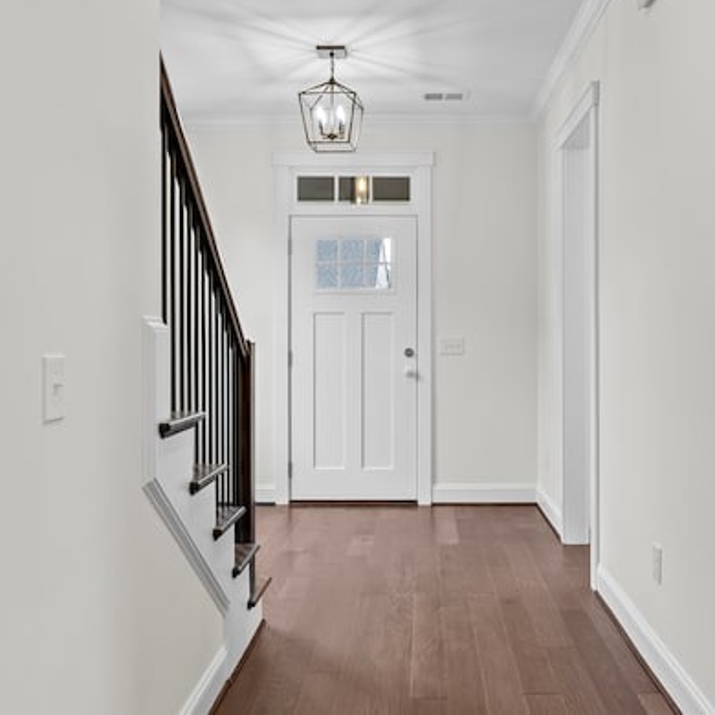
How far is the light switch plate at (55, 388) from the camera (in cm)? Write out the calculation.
Edges: (53, 353), (53, 422)
True span ~ 12.3 cm
Apparent span = 422 - 353 = 69 px
Focal length ~ 890 px
Distance from the camera = focal length * true span / apparent span = 890 * 12.3 / 69 = 158.7 cm
